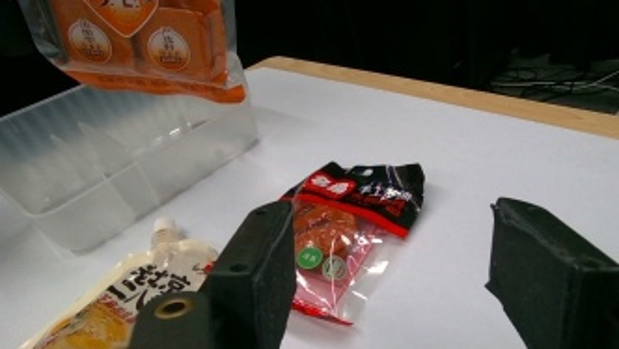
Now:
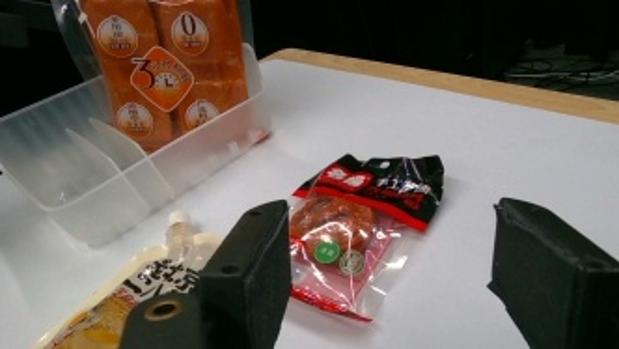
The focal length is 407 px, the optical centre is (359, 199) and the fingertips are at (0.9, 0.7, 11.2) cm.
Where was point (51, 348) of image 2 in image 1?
out of view
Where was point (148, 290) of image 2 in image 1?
[132, 295]
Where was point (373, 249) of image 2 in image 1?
[355, 254]
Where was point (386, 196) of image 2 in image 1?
[369, 203]
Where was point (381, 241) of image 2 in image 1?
[363, 247]
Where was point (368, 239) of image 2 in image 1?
[350, 245]
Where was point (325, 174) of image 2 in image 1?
[309, 181]
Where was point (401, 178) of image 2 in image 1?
[384, 185]
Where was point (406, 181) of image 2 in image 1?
[388, 188]
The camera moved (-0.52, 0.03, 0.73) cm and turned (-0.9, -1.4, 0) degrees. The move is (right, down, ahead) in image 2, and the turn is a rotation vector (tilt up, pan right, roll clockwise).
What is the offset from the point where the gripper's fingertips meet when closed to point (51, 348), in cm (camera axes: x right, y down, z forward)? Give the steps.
Match in image 1: out of view, so can't triangulate
Estimated depth ≈ 24.8 cm
Right of the camera ≈ -19.0 cm
Down from the camera ≈ 9.2 cm
From the fingertips = (right, down, depth) - fingertips = (-19.0, 9.2, 24.8) - (0.9, 0.7, 11.2) = (-19.9, 8.5, 13.6) cm
Is that point where the fingertips would close? no
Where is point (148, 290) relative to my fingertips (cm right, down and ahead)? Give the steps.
Match in image 1: (132, 295)
Lens distortion: small
Corrected for the turn = (132, 295) rotated by (0.9, 1.4, 0) degrees = (146, 287)
Parallax in y = 287 - 290 = -3 px, too small to triangulate
Estimated depth ≈ 28.1 cm
Right of the camera = (x - centre x) · depth / focal length = (148 - 359) · 28.1 / 407 = -14.6 cm
Down from the camera = (y - centre y) · depth / focal length = (290 - 199) · 28.1 / 407 = 6.3 cm
From the fingertips = (right, down, depth) - fingertips = (-14.6, 6.3, 28.1) - (0.9, 0.7, 11.2) = (-15.5, 5.6, 16.9) cm
Is that point where the fingertips would close? no
